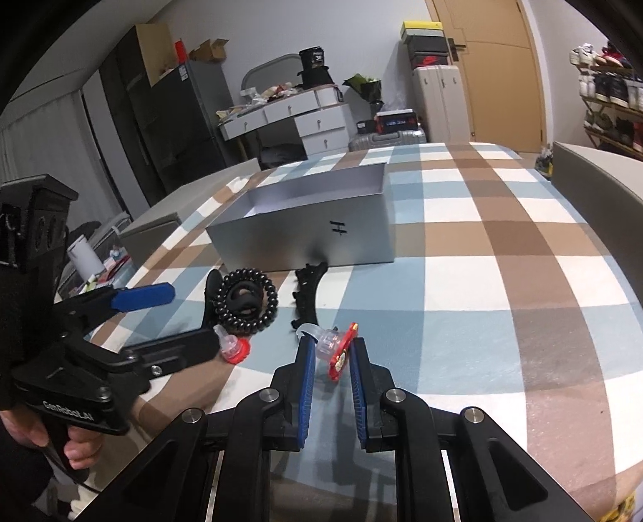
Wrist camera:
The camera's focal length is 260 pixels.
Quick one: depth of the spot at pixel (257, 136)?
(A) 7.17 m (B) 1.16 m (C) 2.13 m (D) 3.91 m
(C)
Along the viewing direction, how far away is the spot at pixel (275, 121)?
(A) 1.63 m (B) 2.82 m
(A)
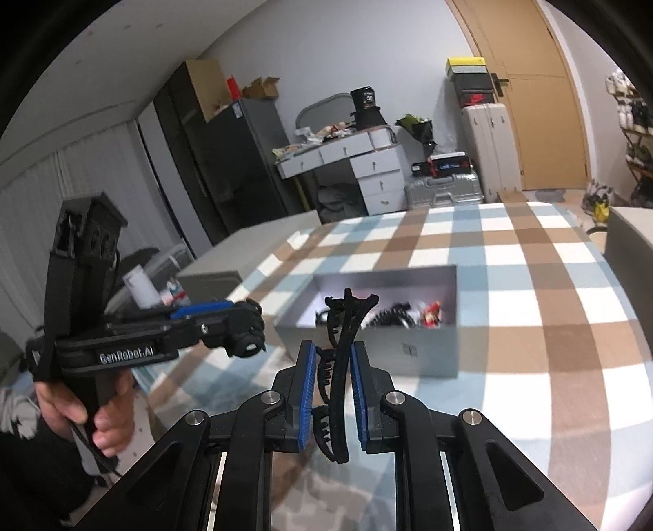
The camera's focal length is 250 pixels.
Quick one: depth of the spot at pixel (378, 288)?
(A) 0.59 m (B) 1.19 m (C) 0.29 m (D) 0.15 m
(C)
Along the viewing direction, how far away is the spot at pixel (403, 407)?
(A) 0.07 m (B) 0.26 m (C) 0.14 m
(A)
